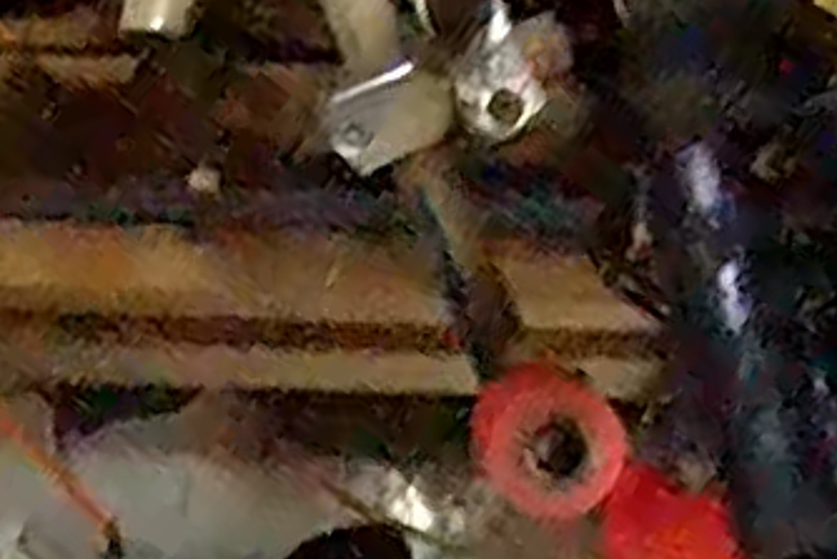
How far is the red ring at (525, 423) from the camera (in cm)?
52.2
